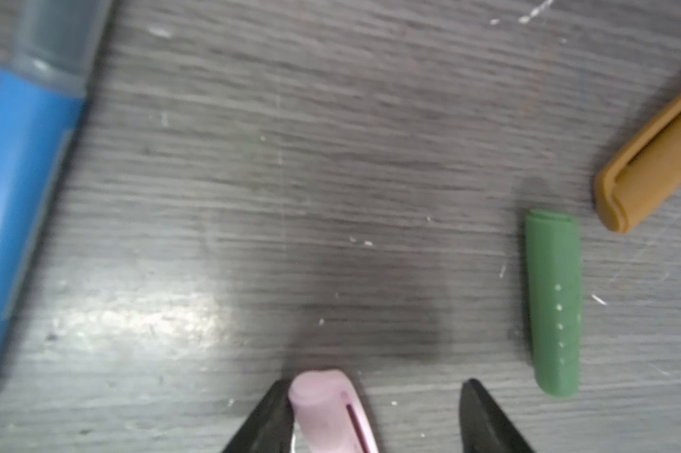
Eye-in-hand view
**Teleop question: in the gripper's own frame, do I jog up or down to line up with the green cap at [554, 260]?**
up

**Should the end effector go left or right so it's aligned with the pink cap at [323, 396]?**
left

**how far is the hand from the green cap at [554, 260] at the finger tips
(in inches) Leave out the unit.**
2.4

